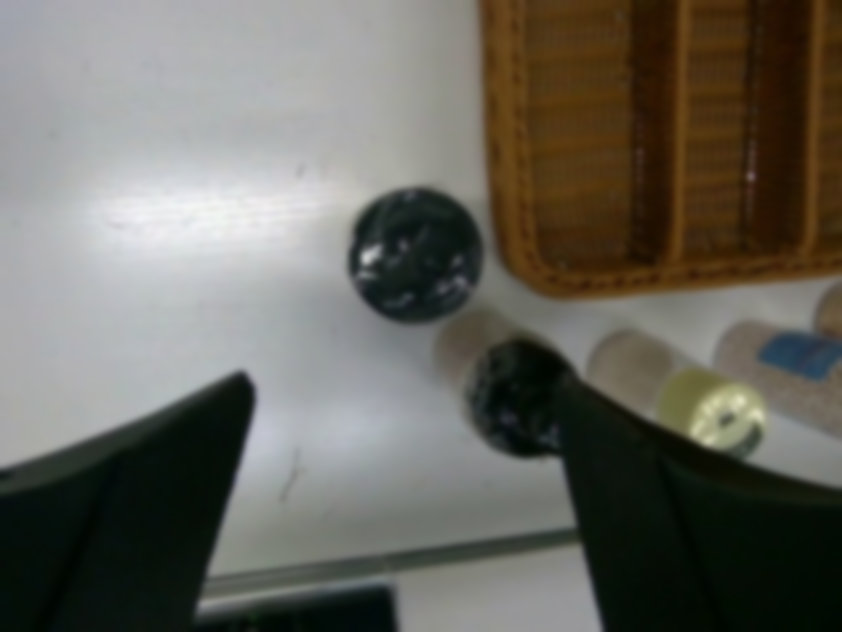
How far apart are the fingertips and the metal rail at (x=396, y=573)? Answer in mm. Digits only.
281
